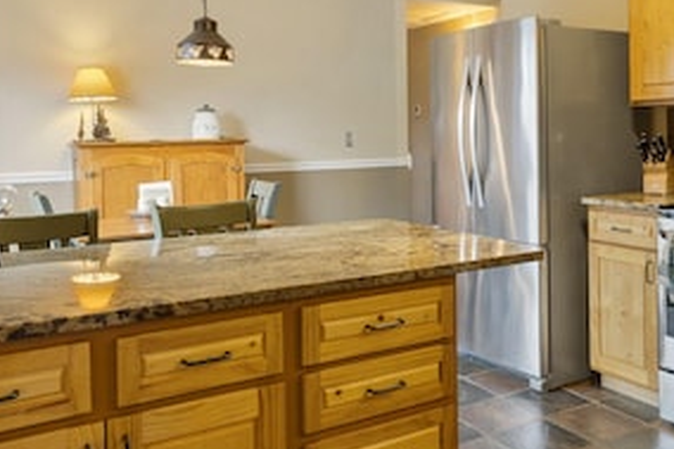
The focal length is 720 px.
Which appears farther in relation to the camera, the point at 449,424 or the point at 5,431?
the point at 449,424

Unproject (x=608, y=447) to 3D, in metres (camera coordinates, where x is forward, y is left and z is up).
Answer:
(2.89, -1.09, -0.88)

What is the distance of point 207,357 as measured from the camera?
1.64 meters

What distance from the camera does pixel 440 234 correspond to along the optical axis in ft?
7.73

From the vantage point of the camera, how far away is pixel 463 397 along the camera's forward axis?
11.7 ft

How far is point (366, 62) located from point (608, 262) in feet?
11.8

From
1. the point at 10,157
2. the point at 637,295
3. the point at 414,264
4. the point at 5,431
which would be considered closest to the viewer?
the point at 5,431

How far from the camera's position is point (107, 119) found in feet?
19.7

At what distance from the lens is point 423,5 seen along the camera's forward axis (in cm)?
654

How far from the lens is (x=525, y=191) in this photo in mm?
3498

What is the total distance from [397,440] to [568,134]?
2.10m

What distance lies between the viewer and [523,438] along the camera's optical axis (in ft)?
9.98

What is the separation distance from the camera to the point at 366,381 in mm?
1816

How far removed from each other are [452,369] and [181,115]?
4.69 metres

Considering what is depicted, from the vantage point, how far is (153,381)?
63.1 inches

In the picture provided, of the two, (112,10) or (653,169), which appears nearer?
(653,169)

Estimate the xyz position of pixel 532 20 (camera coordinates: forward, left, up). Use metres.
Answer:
(3.31, -0.95, 0.99)

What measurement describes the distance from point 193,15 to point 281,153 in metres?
1.36

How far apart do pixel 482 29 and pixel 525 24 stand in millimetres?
330

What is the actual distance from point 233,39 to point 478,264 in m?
4.82

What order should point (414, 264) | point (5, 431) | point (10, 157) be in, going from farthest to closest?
point (10, 157) > point (414, 264) > point (5, 431)

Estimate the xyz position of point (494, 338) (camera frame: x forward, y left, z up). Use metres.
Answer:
(3.84, -0.85, -0.59)

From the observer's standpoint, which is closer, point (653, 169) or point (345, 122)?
point (653, 169)
